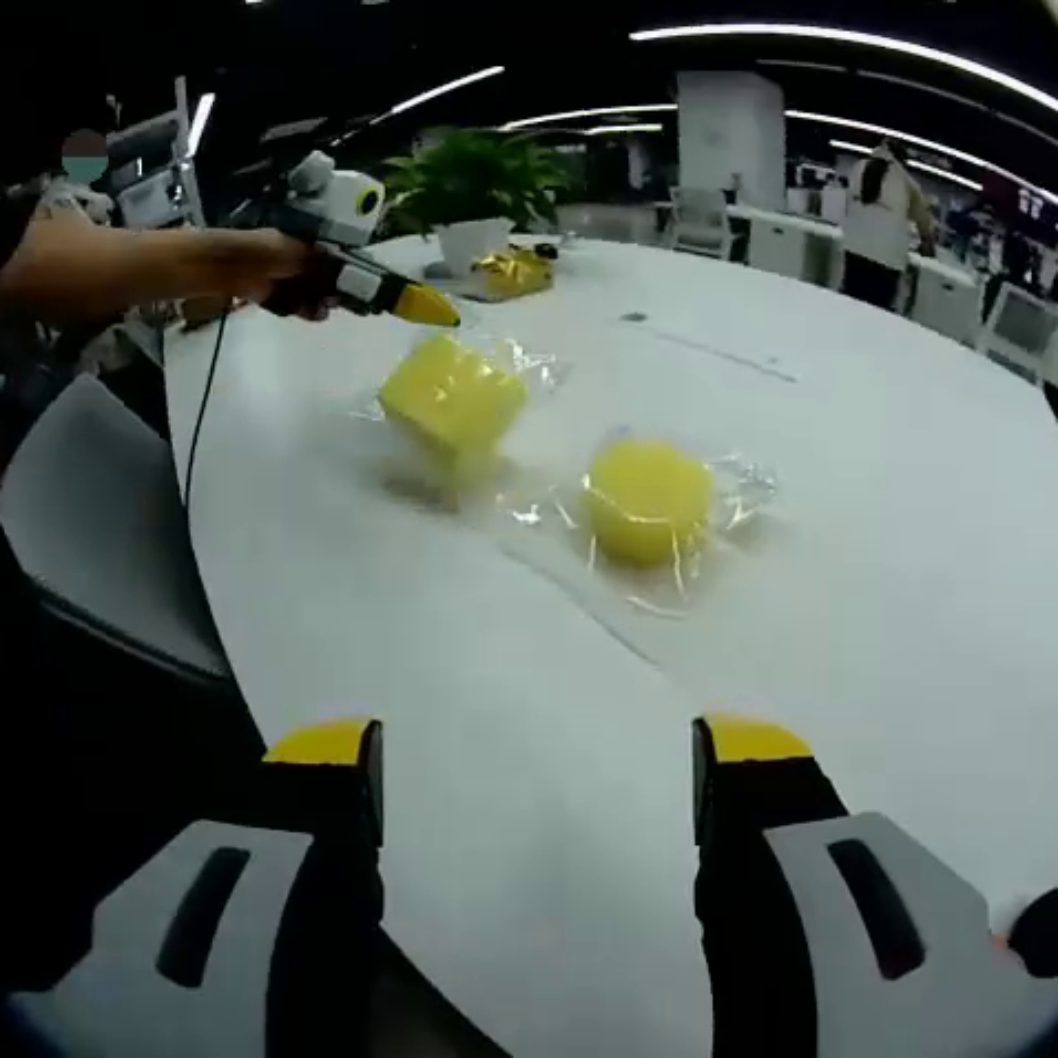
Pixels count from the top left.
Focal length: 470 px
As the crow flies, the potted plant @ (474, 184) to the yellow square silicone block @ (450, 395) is 65.2 centimeters.
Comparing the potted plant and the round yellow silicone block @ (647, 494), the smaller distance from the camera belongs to the round yellow silicone block.
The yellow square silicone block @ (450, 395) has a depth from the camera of 32.8 centimeters.
